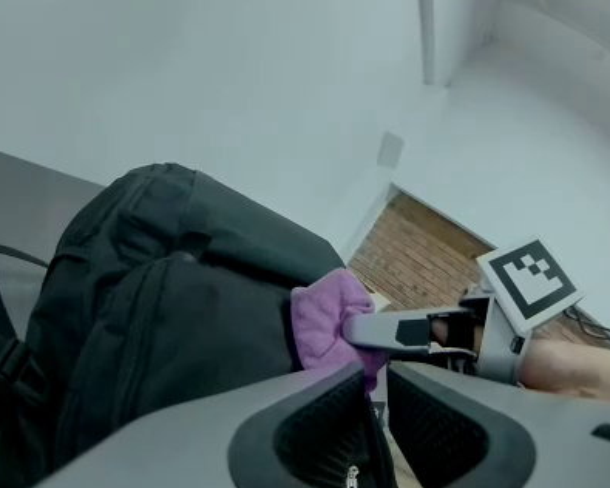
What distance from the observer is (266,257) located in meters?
0.26

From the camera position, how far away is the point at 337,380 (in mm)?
87

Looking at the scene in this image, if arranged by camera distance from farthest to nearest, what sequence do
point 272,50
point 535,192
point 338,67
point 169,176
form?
point 535,192 → point 338,67 → point 272,50 → point 169,176

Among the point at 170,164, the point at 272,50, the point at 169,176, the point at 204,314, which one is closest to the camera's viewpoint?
the point at 204,314

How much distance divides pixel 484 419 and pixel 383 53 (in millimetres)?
1307

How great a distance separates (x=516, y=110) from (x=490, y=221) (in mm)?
911

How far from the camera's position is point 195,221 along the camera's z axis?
22.1 centimetres

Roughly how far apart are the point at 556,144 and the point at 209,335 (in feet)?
6.71

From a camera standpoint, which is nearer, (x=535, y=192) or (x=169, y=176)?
(x=169, y=176)

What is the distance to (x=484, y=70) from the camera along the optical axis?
121.8 cm

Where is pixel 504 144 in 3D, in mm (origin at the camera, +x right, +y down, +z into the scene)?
(1284, -709, 1123)

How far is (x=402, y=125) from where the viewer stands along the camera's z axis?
1308 mm

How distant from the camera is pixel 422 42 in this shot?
3.146 feet

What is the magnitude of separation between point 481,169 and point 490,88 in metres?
0.72

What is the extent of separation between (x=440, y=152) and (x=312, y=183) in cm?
92.3

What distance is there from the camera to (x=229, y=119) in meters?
0.69

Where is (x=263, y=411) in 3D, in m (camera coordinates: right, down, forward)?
(-0.016, 0.054, 0.068)

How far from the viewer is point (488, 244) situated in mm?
1150

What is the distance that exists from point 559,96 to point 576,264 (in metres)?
1.33

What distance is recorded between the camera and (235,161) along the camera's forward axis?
2.648ft

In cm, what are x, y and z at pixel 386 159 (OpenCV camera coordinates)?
(51.3, -56.3, 141.8)

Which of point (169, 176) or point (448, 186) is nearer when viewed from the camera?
point (169, 176)

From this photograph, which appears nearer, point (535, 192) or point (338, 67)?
point (338, 67)
